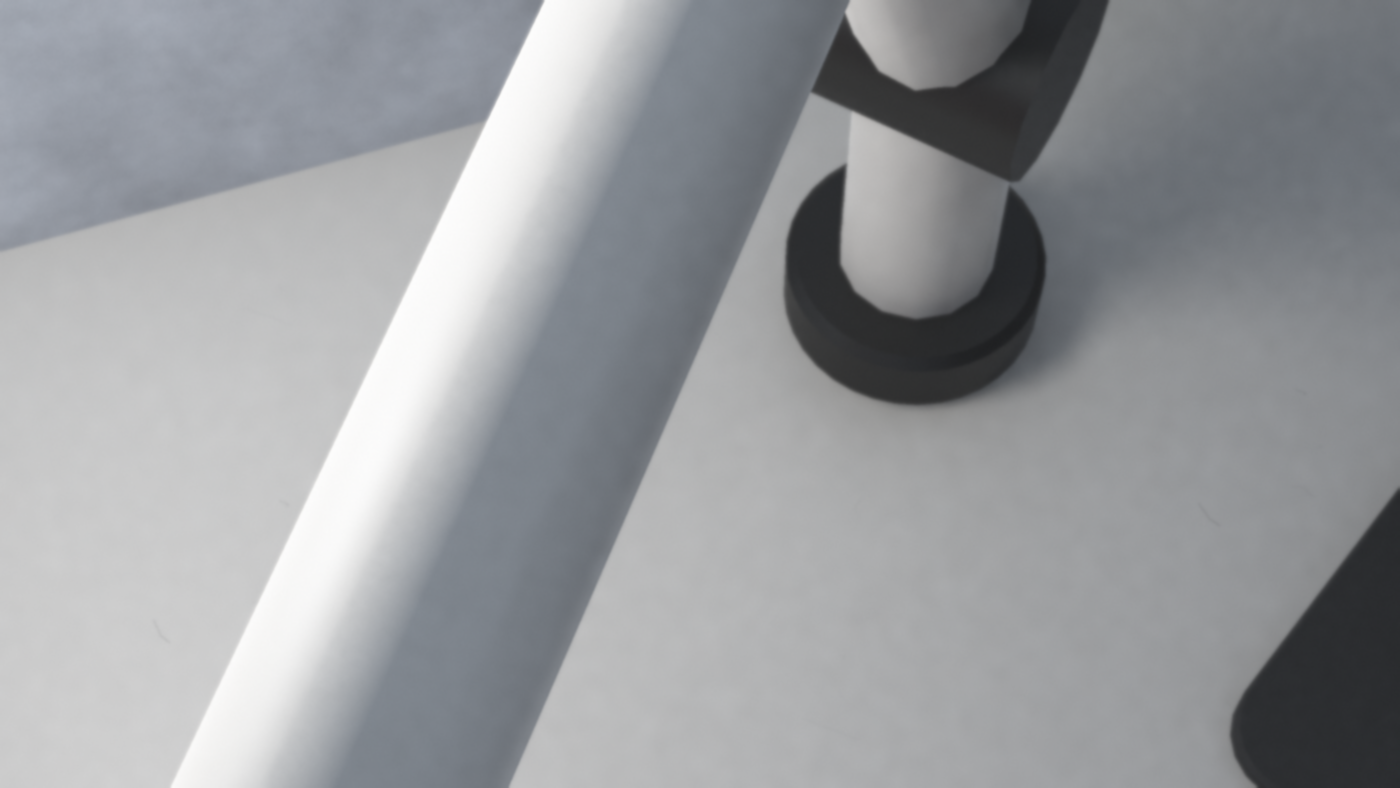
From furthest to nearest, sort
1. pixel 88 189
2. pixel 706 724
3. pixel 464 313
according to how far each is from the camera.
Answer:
1. pixel 88 189
2. pixel 706 724
3. pixel 464 313

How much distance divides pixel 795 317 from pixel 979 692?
0.161 m

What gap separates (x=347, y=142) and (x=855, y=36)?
28.3cm

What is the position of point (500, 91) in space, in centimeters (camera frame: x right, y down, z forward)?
(-8.1, -12.3, 95.3)

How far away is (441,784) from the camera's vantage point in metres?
0.425

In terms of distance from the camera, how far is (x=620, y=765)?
837mm

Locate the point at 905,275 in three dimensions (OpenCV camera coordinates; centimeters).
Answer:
(7.5, -4.3, 85.6)

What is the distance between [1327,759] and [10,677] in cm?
47.6

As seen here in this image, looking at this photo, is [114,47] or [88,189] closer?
[114,47]

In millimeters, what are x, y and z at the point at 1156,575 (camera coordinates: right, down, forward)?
(170, 68, 870)

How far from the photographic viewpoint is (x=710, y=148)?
459 mm

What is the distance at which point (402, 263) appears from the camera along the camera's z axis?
93.6 cm

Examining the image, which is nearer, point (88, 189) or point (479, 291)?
point (479, 291)

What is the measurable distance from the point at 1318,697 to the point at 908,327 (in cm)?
20.0

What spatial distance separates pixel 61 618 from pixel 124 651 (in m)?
0.028

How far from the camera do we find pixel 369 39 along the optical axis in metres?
0.897

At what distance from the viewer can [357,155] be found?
96.0cm

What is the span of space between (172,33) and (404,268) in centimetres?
13.5

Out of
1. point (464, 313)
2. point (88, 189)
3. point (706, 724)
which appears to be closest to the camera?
point (464, 313)

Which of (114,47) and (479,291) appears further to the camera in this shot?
(114,47)

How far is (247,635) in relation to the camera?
17.36 inches

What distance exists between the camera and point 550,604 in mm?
440

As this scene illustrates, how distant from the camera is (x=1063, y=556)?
873mm
